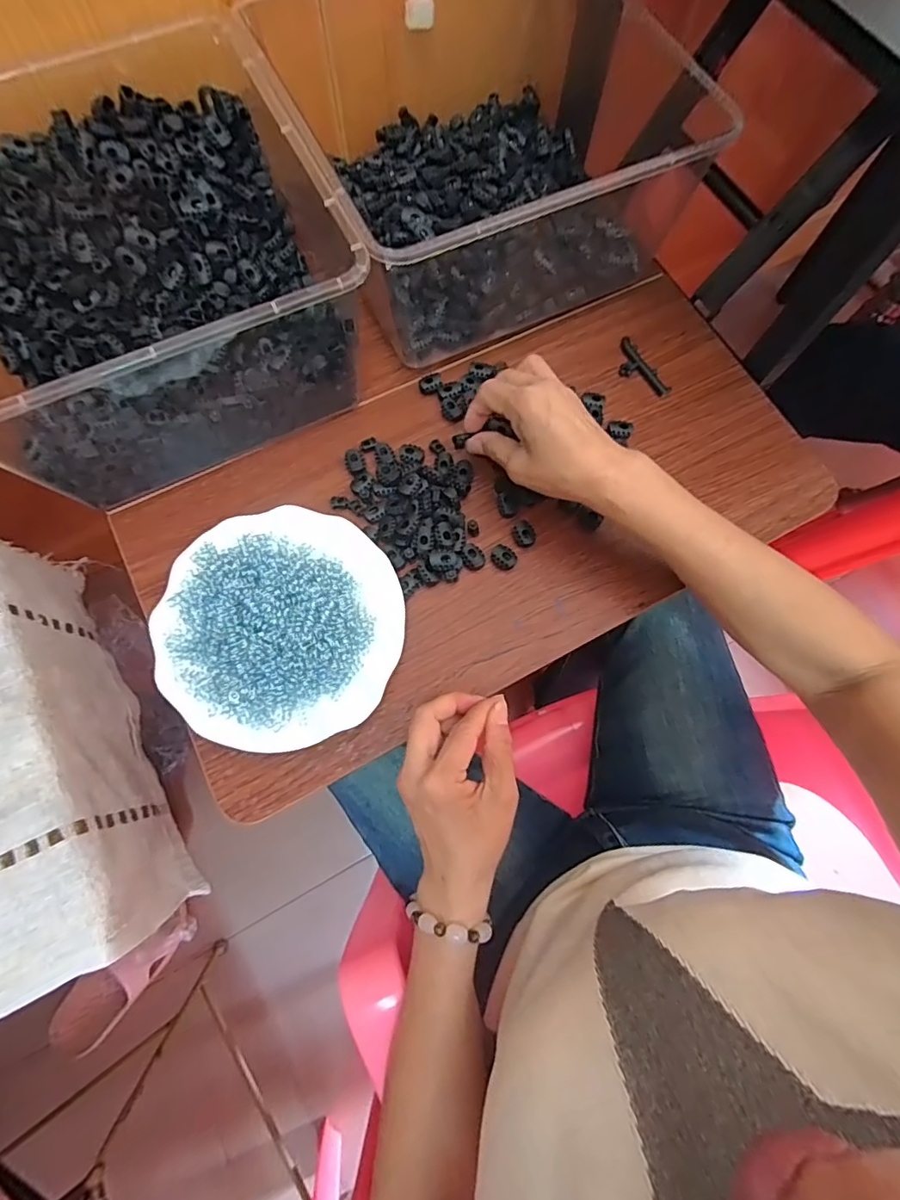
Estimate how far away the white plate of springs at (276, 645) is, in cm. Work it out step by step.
Edges: (148, 629), (406, 629)
True span ≈ 20.2 cm
Span in the image = 406 − 148 = 258 px
Focal length ≈ 500 px
Distance from the camera = focal length × true span / span in the image = 500 × 20.2 / 258 = 39.1 cm
